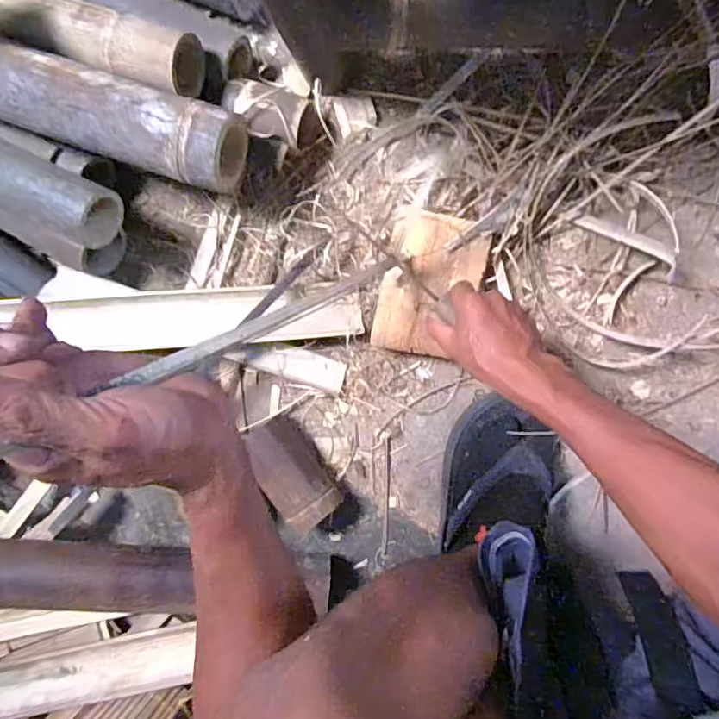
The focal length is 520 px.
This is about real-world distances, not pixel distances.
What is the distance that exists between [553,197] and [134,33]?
0.481 metres

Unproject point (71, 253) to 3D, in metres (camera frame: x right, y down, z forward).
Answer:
(-0.356, -0.131, 0.643)

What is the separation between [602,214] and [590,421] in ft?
1.001

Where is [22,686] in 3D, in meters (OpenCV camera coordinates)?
(-0.419, 0.408, 0.649)

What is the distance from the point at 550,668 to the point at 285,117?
58.8cm

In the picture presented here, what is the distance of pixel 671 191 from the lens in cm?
58.8

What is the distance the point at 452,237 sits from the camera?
594 mm

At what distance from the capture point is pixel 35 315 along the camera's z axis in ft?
0.901

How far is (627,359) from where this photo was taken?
0.614 m

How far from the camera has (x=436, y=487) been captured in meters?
0.658

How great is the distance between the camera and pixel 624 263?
0.606 m

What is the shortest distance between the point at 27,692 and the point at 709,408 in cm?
89.2

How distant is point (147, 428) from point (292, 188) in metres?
0.480

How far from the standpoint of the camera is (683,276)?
1.961 ft

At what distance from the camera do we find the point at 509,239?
0.607 meters

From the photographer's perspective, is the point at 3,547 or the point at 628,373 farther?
the point at 3,547

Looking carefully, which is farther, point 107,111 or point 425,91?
point 425,91

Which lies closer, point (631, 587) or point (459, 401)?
point (631, 587)

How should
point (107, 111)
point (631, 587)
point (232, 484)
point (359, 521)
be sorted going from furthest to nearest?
point (359, 521), point (107, 111), point (631, 587), point (232, 484)

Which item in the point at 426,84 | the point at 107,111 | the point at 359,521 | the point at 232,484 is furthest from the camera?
the point at 359,521

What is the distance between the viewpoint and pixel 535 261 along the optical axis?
0.616 metres

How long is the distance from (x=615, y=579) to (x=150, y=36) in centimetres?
70.8

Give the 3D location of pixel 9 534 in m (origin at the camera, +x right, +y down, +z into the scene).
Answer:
(-0.450, 0.225, 0.670)
